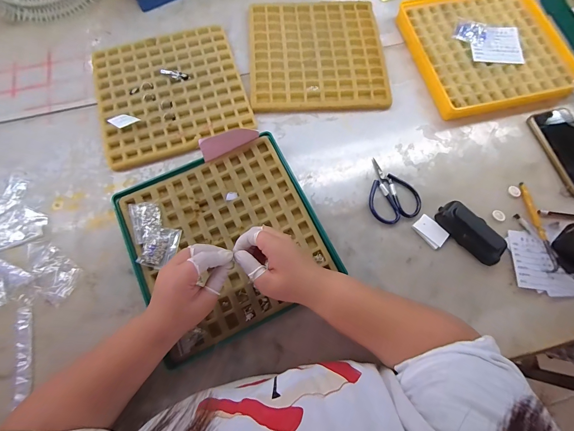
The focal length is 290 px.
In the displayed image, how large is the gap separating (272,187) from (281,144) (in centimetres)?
9.7

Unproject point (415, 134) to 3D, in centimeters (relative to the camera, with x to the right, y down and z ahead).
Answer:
(23.4, -14.8, 52.3)

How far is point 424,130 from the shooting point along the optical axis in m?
0.53

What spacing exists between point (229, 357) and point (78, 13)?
746 mm

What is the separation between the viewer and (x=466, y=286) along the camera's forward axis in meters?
0.44

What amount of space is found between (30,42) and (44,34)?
0.03 m

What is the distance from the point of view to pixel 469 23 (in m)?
0.57

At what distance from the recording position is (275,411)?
293mm

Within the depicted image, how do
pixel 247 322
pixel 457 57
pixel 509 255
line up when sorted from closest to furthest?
pixel 247 322, pixel 509 255, pixel 457 57

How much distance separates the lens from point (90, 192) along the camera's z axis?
1.575ft

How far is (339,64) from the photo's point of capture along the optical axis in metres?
0.55

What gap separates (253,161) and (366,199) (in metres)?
0.20

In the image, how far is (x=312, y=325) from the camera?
414 mm

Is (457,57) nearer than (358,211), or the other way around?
(358,211)

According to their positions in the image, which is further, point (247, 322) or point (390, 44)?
point (390, 44)

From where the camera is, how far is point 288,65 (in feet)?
1.81

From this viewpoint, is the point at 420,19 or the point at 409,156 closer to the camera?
the point at 409,156

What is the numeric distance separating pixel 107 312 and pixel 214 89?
41.1 cm

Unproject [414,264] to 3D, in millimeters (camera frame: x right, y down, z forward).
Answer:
(199, 76, 448)

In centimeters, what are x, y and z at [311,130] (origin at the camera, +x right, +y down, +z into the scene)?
(4.5, -15.4, 52.3)

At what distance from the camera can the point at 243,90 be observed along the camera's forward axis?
0.53 m

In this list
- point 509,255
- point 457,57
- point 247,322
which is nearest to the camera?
point 247,322

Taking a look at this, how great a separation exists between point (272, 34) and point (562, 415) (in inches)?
66.80
